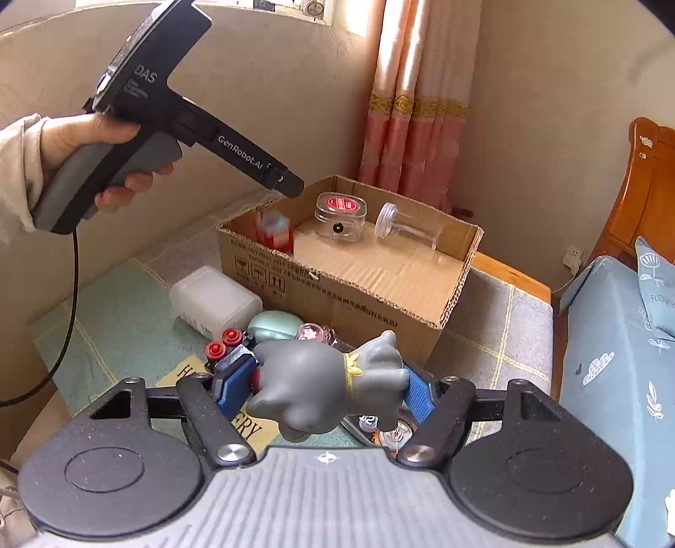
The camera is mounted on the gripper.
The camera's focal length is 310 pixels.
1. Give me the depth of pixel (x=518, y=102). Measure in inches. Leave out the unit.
37.5
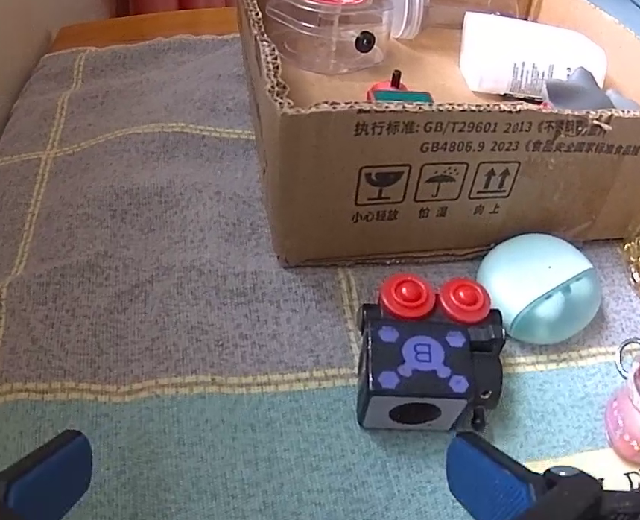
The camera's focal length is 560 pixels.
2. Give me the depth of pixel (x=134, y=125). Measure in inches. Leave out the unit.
11.8
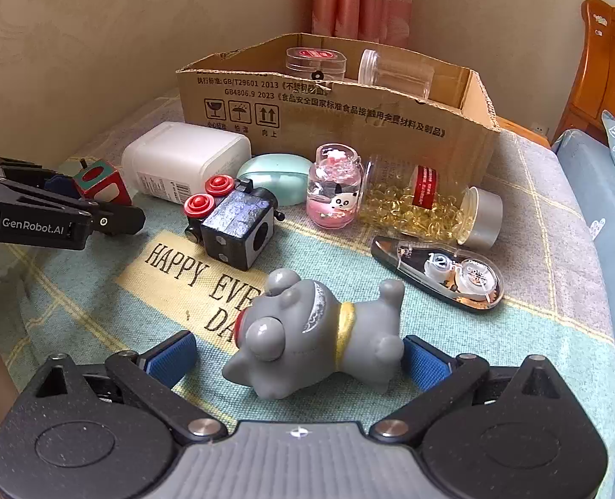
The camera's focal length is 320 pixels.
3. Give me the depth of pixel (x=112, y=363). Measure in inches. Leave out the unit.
3.0
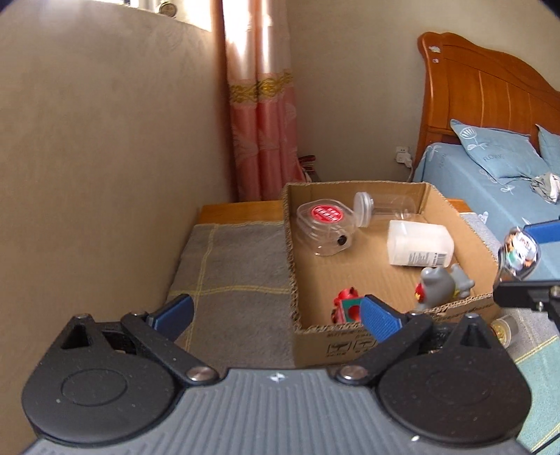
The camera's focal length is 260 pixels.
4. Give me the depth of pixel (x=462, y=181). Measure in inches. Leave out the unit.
34.0
